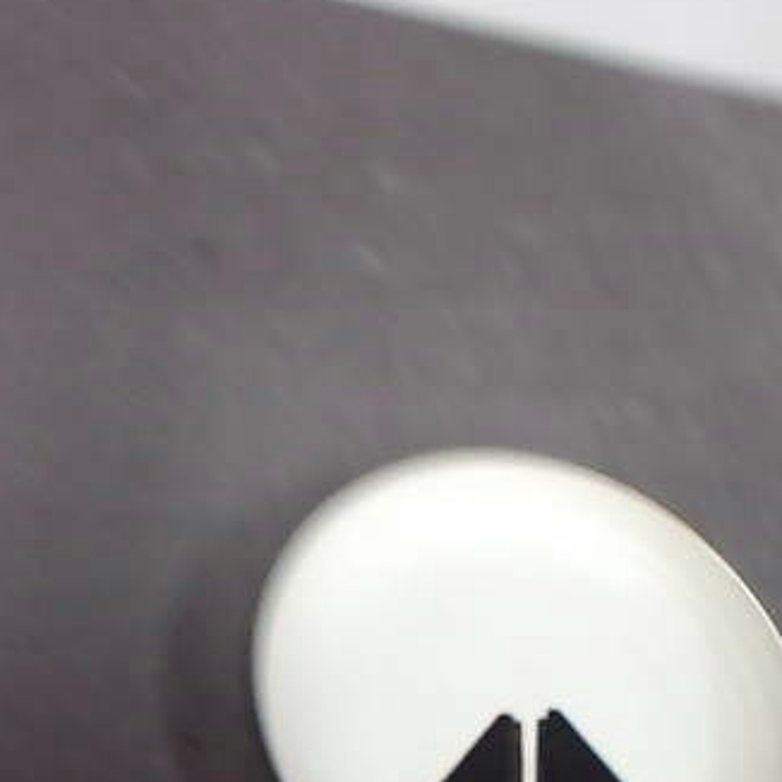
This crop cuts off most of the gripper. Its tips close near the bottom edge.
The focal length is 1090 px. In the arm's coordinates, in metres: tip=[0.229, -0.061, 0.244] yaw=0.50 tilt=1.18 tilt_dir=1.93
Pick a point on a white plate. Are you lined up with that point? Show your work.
White plate: at (538, 670)
Going straight down, the gripper lands: below the image
Error right in the image ≈ 0.070 m
Error up in the image ≈ 0.177 m
Image right, in the arm's axes = (cos(yaw), sin(yaw)) = (cos(0.50), sin(0.50)) = (0.878, 0.479)
Image up, in the arm's axes = (-sin(yaw), cos(yaw)) = (-0.479, 0.878)
Move = error right · image right + error up · image up = 0.070 · (0.878, 0.479) + 0.177 · (-0.479, 0.878) = (-0.023, 0.189) m
Goal = tip + move = (0.229, -0.061) + (-0.023, 0.189) = (0.206, 0.128) m
Length of the move = √((-0.023)² + 0.189²) = 0.190 m
Lined up (within 0.02 m)? 0.190 ≥ 0.02, so no
